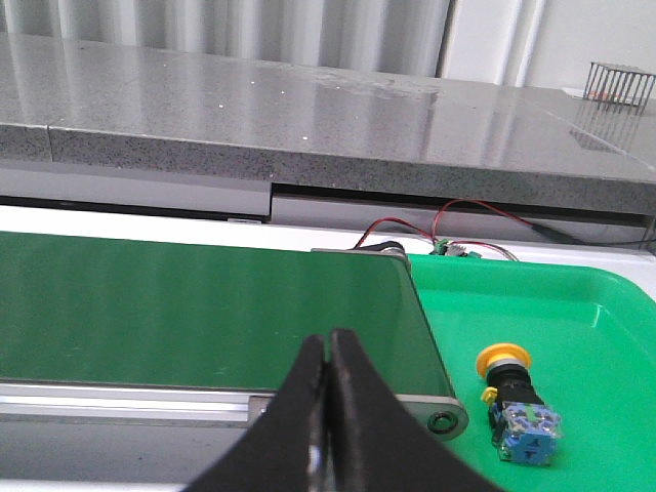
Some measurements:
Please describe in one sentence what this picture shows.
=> The picture shows a flat, dark green panel resembling a conveyor belt in a metallic frame, beside a bright green area holding a small multicoloured object, with wires and a speckled stone-like slab behind.
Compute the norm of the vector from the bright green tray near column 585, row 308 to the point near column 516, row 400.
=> Roughly 20.7 cm in a straight line.
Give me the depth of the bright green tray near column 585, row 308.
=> It's about 48.5 cm away.
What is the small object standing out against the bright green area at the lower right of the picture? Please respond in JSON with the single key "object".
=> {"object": "a small item with a yellow-orange round end, a black ribbed middle and a blue patterned end"}
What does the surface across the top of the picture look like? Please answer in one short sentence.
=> It is a grey, speckled, stone-like slab with a shiny top.
